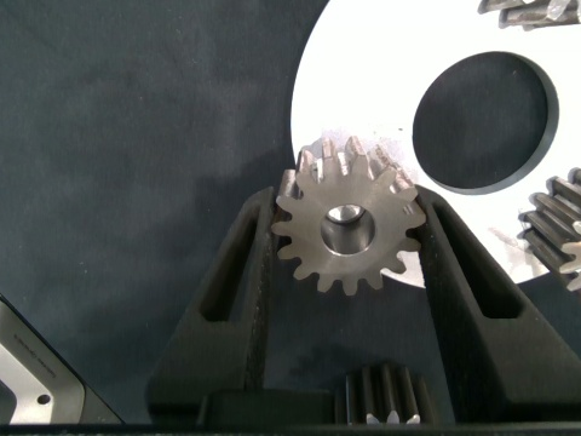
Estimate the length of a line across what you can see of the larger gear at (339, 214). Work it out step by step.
Physical size ≈ 3.6 cm
Endpoints: (278, 201), (408, 229)
Size in the image = √((408 − 278)² + (229 − 201)²) = 133 px
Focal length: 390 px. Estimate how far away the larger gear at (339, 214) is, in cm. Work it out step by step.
Depth = focal length × physical size ÷ size in the image = 390 × 3.6 ÷ 133 = 10.6 cm
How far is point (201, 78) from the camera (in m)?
0.141
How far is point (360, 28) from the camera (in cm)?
12.6
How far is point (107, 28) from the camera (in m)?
0.137
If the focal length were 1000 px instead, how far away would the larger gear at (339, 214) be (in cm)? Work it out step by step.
Depth = focal length × physical size ÷ size in the image = 1000 × 3.6 ÷ 133 = 27.1 cm
